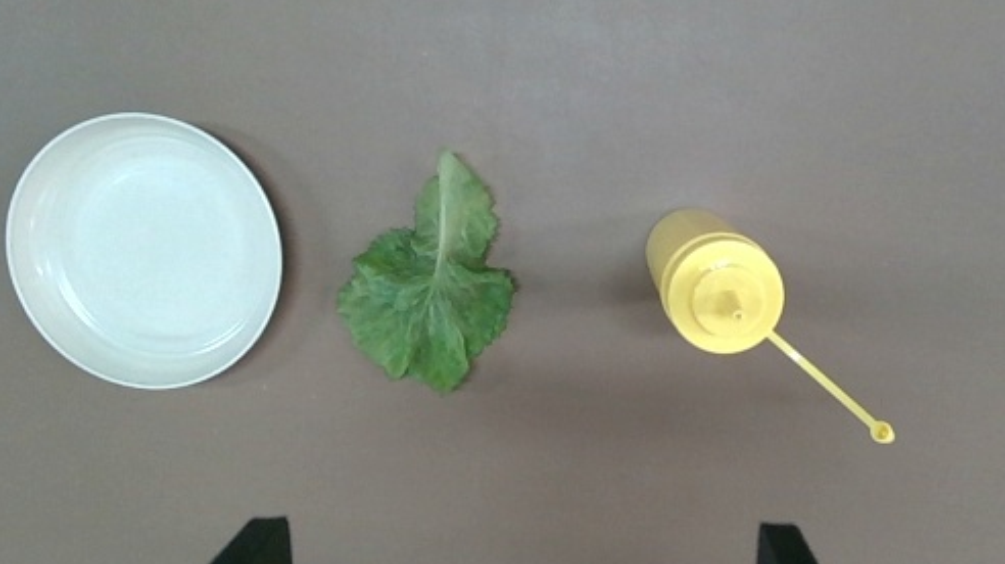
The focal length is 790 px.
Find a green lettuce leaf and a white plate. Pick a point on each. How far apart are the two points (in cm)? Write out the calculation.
Green lettuce leaf: at (423, 303), depth: about 56.4 cm
White plate: at (141, 225), depth: about 57.3 cm
Difference across the image: about 21.6 cm
Depth difference = 57.3 - 56.4 = 0.9 cm
Straight-line distance = sqrt(difference across the image^2 + depth difference^2) = sqrt(21.6^2 + 0.9^2) = 21.6 cm
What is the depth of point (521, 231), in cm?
57.5
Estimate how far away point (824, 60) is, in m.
0.553
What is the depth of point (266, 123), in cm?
56.7
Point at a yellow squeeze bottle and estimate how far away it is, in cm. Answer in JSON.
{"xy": [718, 283], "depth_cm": 40.6}
